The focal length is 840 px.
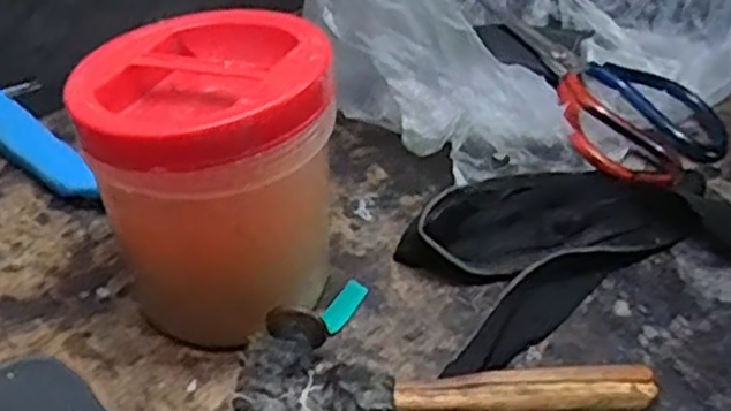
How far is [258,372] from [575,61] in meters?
0.326

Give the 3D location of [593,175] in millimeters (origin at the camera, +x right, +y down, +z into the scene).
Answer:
(141, -19, 521)

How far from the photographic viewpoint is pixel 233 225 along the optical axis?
14.89 inches

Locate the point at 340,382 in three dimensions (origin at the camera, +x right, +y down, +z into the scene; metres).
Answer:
(-0.011, 0.080, 0.379)

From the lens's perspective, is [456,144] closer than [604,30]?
Yes

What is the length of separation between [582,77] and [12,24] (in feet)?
1.325

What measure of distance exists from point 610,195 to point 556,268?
0.064m

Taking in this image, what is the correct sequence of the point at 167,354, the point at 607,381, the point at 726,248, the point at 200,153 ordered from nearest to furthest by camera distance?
the point at 200,153, the point at 607,381, the point at 167,354, the point at 726,248

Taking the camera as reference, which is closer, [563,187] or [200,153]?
[200,153]

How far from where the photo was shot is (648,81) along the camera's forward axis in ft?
1.919

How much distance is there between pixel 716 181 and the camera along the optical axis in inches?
20.93

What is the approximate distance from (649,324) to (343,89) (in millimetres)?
254

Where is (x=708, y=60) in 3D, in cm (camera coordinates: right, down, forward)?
(24.7, -10.5, 60.3)

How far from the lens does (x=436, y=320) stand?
451 millimetres

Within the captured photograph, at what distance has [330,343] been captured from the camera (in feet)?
1.436

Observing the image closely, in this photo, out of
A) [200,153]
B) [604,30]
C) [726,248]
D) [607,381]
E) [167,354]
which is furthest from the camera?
[604,30]

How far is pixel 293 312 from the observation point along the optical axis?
1.348ft

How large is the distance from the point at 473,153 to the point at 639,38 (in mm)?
168

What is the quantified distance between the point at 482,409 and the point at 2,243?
0.996 feet

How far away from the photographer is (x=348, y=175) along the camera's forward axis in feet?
1.791

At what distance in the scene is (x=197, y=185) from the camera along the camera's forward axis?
356mm

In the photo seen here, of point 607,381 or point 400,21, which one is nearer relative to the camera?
point 607,381

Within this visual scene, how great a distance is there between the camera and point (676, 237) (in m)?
0.481
